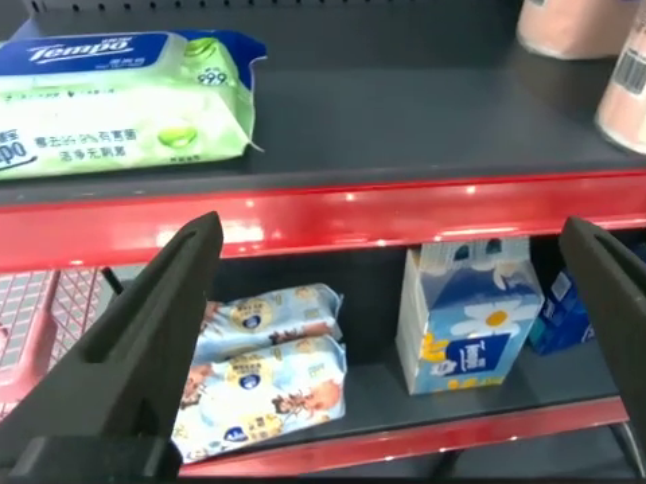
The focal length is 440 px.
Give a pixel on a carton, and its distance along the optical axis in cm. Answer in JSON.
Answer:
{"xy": [462, 316], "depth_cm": 48.3}

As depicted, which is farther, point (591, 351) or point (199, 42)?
point (591, 351)

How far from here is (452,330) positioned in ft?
1.640

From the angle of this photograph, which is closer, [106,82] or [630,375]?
[630,375]

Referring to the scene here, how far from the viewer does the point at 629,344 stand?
0.292 ft

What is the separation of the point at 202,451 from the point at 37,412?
0.537 m

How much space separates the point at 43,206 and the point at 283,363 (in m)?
0.343

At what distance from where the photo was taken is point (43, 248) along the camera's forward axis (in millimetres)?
277

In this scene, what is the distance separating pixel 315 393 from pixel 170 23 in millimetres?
435

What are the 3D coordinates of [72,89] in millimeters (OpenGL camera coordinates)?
(-135, 83, -252)

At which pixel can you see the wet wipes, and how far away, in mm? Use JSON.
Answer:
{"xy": [92, 93], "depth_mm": 250}

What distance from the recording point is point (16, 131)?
0.837 feet

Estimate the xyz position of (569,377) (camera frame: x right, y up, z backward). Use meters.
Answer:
(0.367, -0.201, -0.622)

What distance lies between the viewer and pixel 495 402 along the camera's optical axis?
60.3cm

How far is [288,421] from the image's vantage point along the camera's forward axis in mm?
552

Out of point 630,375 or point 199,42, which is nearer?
point 630,375

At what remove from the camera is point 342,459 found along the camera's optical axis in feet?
1.931

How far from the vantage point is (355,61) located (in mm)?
388
